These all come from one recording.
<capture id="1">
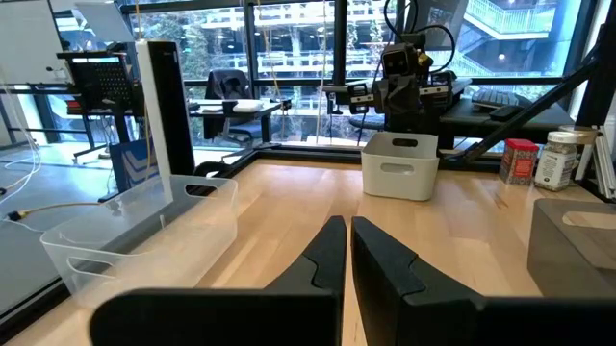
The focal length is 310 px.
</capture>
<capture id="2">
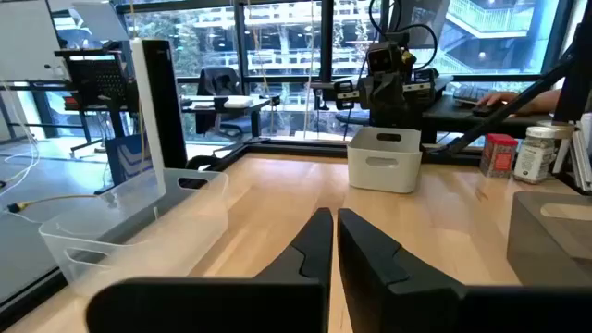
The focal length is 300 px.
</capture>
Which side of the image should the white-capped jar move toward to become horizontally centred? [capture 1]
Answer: left
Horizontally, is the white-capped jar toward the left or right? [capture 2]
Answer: right
